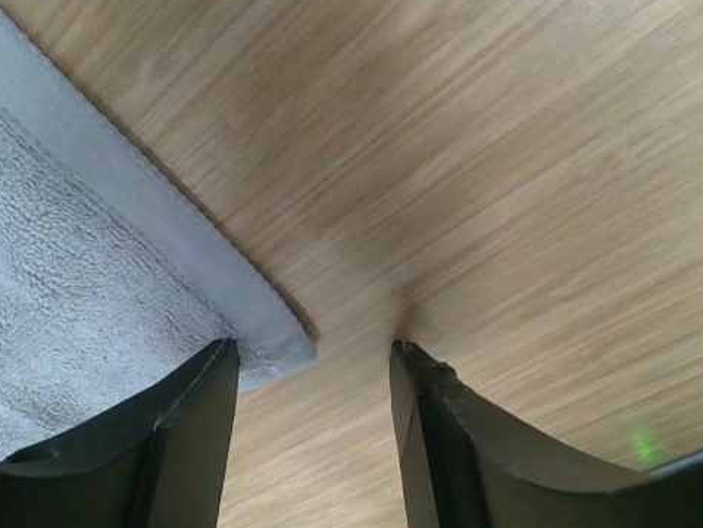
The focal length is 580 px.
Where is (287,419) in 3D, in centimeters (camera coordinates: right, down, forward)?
(-1.9, 4.6, 16.6)

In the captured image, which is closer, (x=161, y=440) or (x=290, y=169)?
(x=161, y=440)

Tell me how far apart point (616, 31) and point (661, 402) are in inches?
3.99

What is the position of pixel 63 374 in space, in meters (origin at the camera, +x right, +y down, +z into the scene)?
(-0.082, 0.031, 0.158)

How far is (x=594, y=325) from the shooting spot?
0.14 m

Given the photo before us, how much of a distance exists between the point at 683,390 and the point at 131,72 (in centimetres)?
15.6

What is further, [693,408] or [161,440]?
[693,408]

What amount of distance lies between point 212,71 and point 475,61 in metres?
0.05

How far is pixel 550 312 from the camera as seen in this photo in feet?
0.47

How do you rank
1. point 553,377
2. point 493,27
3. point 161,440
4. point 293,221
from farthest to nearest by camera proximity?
point 553,377
point 293,221
point 493,27
point 161,440

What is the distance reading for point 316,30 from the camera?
4.22 inches

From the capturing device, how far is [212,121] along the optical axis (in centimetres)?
11.7

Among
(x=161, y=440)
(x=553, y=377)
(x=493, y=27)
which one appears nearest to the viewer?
(x=161, y=440)

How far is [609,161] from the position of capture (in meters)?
0.12

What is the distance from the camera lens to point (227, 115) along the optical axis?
0.12 m

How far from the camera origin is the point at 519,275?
13.6 centimetres

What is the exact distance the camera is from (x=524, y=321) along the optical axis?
0.471 ft

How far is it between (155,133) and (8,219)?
4.5cm

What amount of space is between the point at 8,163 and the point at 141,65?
40 mm

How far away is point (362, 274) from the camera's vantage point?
0.450ft

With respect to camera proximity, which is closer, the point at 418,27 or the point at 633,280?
the point at 418,27

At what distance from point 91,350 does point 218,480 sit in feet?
0.19

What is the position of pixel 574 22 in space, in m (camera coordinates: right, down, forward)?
(0.040, -0.043, 0.106)
